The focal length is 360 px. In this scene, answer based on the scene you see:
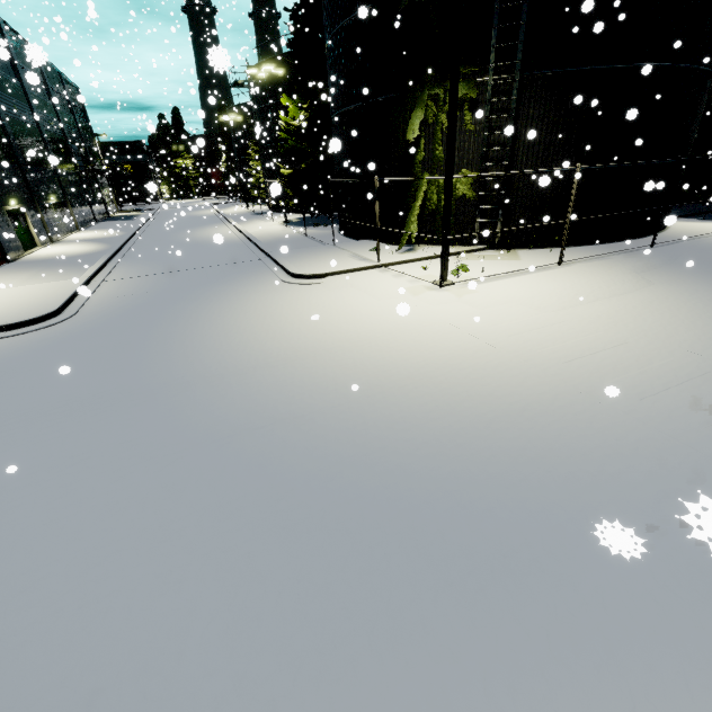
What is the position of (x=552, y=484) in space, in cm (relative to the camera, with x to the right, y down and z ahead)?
(235, 154, 432)

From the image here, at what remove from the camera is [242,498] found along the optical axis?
4.40 m

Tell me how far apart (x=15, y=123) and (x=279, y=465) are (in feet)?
117

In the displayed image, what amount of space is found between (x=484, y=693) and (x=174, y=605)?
107 inches

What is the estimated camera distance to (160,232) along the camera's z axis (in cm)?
2897

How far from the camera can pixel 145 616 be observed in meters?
3.25

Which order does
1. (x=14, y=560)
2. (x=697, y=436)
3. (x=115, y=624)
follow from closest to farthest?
(x=115, y=624) < (x=14, y=560) < (x=697, y=436)

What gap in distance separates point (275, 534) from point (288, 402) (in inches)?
100

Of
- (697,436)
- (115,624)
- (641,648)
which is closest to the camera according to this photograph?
(641,648)

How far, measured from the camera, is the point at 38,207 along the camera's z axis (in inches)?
996

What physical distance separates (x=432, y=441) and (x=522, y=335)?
429 centimetres

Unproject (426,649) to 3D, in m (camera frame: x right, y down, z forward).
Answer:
(0.57, 2.37, 2.92)

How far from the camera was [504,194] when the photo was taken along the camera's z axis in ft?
46.6

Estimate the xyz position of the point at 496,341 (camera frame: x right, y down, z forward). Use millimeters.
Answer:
(3044, -304, 7837)

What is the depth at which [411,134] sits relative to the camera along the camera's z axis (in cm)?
1362

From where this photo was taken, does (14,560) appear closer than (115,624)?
No

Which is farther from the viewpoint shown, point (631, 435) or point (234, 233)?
point (234, 233)

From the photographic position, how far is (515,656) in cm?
284

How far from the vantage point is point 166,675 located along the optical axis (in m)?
2.86

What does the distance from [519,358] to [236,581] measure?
239 inches

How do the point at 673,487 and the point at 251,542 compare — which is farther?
the point at 673,487

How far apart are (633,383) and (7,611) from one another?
28.4ft

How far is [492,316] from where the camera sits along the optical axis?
30.1ft
